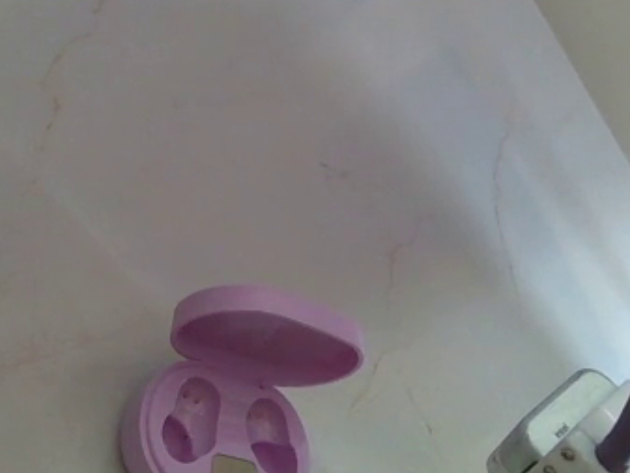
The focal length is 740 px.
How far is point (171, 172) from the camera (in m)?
0.264
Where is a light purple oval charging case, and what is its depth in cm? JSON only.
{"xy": [215, 444], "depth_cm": 20.2}
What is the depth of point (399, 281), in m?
0.328
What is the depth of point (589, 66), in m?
0.720
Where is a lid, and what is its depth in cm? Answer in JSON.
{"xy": [270, 335], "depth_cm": 20.0}
